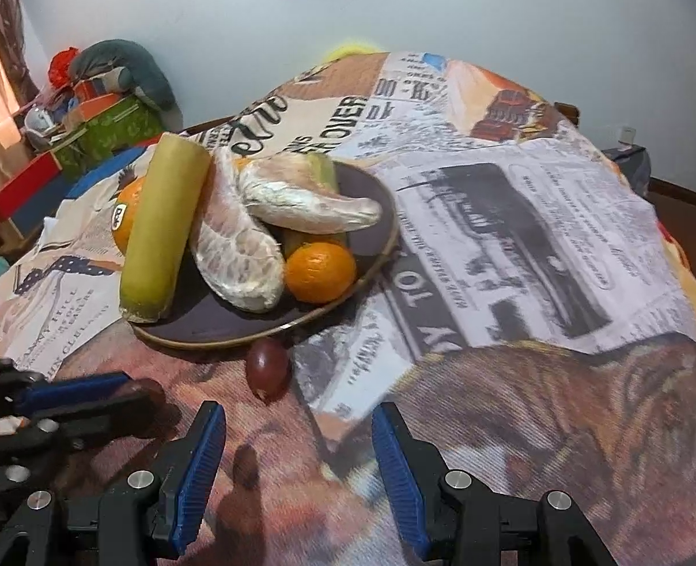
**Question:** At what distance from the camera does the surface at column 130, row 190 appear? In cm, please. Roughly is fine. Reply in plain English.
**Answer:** Depth: 20 cm.

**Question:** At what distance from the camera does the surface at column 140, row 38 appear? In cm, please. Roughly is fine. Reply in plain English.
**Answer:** Depth: 119 cm.

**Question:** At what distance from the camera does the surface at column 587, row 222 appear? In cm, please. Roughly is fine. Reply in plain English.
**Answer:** Depth: 23 cm.

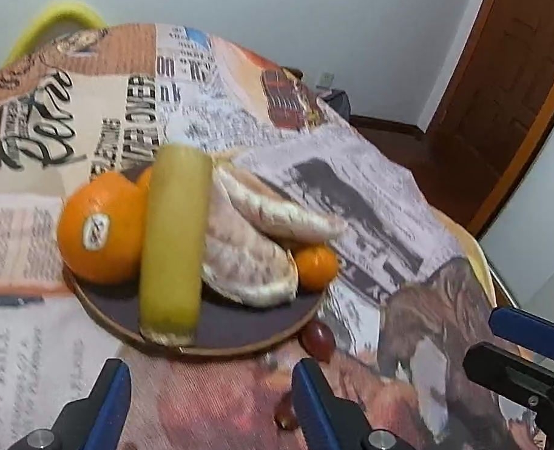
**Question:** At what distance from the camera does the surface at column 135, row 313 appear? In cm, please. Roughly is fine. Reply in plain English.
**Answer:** Depth: 21 cm.

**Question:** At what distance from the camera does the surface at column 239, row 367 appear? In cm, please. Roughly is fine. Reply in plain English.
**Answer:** Depth: 21 cm.

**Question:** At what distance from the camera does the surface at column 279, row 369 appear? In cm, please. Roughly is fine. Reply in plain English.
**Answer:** Depth: 21 cm.

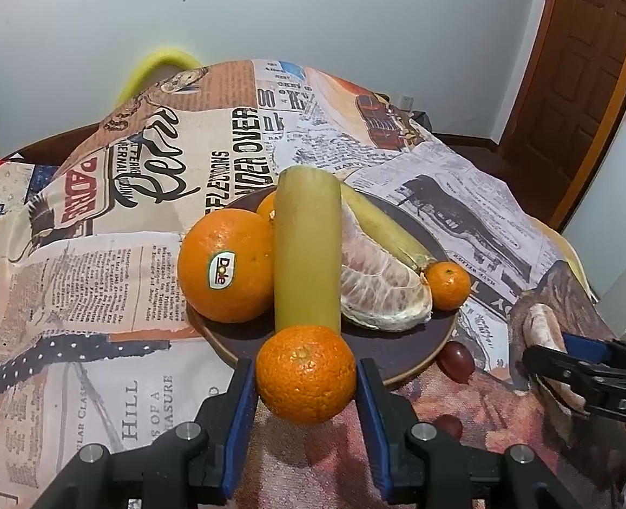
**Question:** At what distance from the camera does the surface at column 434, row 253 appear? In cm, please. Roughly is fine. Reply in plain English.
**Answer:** Depth: 25 cm.

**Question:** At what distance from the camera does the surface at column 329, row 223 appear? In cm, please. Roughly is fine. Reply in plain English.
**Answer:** Depth: 17 cm.

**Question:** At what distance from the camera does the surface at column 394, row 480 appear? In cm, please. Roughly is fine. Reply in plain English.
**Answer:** Depth: 6 cm.

